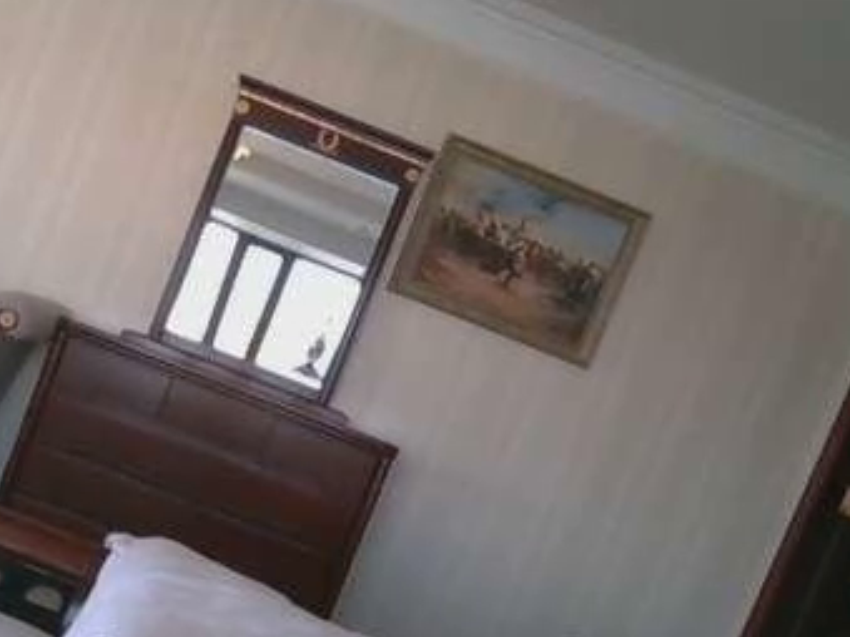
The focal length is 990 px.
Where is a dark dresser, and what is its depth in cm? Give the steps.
Pixel: (144, 440)
Endpoints: (30, 403), (364, 527)
Size in pixels = sqrt((364 - 30)^2 + (527 - 403)^2) = 356 px
Actual size ≈ 113.5 cm
Distance from the camera = focal length * actual size / size in pixels = 990 * 113.5 / 356 = 315.6 cm
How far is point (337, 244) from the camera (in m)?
3.559
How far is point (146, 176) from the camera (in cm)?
355.6
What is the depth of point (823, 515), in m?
3.583
